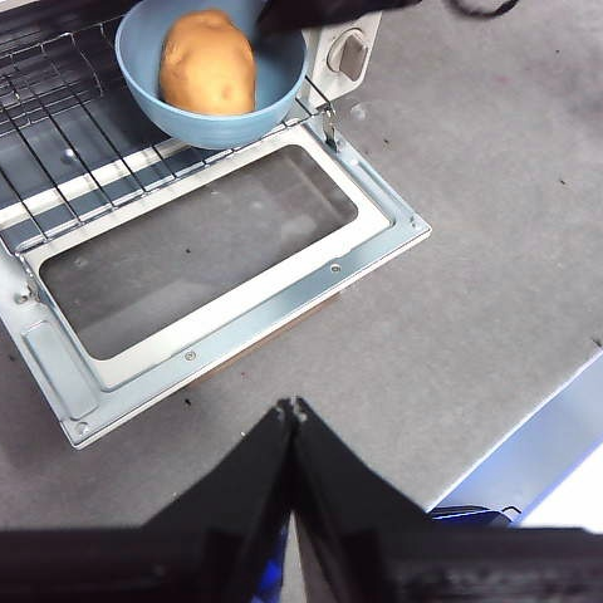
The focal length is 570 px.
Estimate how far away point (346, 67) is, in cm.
46.8
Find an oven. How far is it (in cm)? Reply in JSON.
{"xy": [137, 256], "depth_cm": 44.3}
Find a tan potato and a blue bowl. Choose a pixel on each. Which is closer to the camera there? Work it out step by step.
Tan potato: at (207, 76), depth: about 36.0 cm
Blue bowl: at (279, 55), depth: about 40.9 cm
Compare the depths: 36.0 < 40.9
Answer: tan potato
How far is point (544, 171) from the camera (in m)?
0.532
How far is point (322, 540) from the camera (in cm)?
8.4
